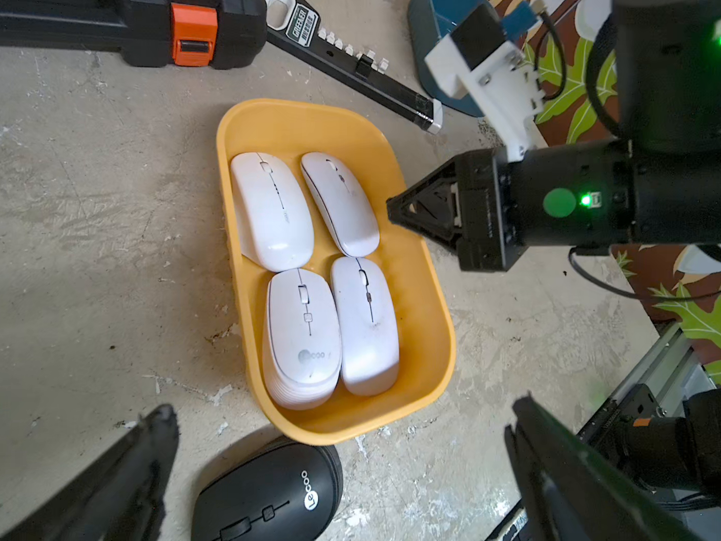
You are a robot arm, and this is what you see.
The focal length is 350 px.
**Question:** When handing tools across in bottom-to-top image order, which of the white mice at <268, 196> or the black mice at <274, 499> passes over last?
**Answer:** The white mice.

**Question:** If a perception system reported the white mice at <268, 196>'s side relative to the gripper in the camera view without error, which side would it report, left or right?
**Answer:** Left.

